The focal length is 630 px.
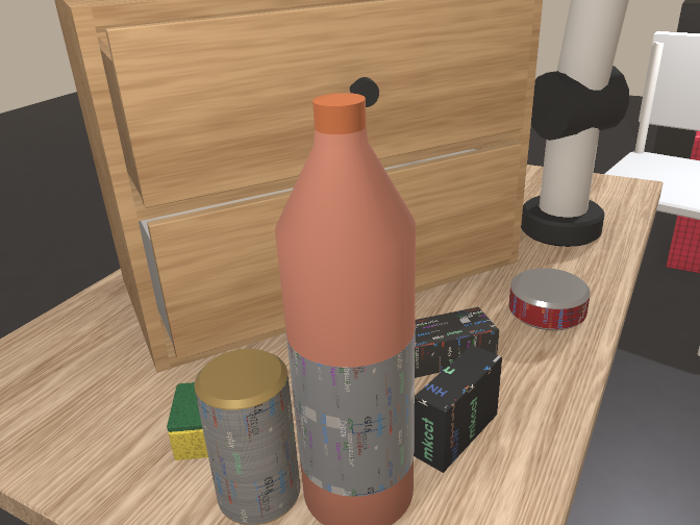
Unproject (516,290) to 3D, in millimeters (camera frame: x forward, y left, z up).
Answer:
(695, -183, -31)

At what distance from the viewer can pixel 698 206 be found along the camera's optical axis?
1.750m

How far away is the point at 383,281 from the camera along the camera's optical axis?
0.370m

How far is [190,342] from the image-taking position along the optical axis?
2.083 feet

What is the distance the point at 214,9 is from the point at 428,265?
1.197 ft

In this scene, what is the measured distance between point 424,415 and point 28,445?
1.165ft

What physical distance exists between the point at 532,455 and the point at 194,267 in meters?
0.349

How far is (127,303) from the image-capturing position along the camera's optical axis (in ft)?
2.523

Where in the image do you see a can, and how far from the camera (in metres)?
(249, 434), 0.430 metres

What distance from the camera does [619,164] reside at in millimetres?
2067

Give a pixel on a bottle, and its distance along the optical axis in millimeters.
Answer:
(350, 323), 377 millimeters

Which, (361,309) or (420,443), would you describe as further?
(420,443)

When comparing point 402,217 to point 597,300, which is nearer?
point 402,217

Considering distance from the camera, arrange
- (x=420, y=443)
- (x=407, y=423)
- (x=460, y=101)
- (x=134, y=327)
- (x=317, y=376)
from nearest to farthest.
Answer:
1. (x=317, y=376)
2. (x=407, y=423)
3. (x=420, y=443)
4. (x=460, y=101)
5. (x=134, y=327)

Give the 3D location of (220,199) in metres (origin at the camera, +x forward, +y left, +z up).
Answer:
(0.599, 0.124, 0.060)

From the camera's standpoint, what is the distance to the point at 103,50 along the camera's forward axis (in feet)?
1.894

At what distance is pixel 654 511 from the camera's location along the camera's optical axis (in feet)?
4.656

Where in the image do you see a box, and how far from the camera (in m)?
(456, 407), 0.496 m

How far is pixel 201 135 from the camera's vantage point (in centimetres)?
55.3

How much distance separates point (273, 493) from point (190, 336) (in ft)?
0.726
